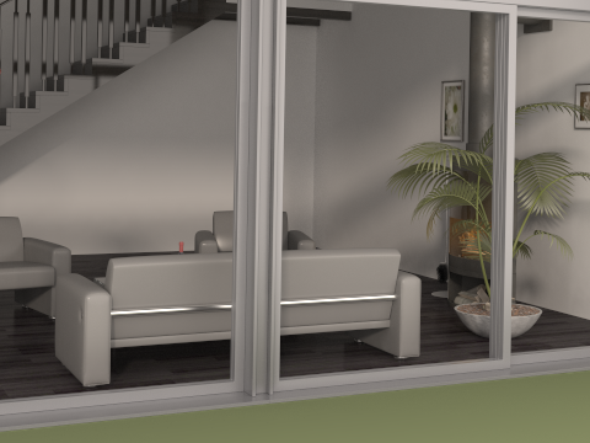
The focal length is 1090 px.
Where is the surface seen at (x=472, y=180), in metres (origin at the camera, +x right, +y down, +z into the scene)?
(1.42, -0.33, 8.61)

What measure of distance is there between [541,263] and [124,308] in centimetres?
407

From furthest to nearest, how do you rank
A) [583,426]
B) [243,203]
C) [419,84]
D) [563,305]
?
[419,84], [563,305], [243,203], [583,426]

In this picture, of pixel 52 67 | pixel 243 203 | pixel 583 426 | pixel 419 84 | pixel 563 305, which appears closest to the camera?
pixel 583 426

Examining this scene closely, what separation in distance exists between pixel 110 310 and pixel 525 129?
14.5 feet

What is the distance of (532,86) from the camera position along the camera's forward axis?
902 cm

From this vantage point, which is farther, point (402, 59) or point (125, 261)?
point (402, 59)

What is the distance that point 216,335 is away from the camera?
6.52 meters

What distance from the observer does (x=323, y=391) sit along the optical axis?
603 cm

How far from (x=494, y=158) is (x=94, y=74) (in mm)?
5782

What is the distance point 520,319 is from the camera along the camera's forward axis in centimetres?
746

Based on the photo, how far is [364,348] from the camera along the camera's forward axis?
729cm

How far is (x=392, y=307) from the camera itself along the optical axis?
692 centimetres

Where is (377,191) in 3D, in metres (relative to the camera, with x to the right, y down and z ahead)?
(0.90, -0.33, 11.75)

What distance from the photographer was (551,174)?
8.35 meters

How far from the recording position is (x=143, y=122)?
12488mm

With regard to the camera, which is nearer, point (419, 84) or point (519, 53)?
point (519, 53)

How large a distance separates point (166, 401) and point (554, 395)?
211cm

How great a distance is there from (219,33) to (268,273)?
286 inches

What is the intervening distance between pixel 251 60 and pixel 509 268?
6.67ft

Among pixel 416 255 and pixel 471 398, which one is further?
pixel 416 255

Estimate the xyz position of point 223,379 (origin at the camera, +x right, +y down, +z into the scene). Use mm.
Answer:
(-385, 852, 6065)

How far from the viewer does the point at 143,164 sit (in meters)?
12.5
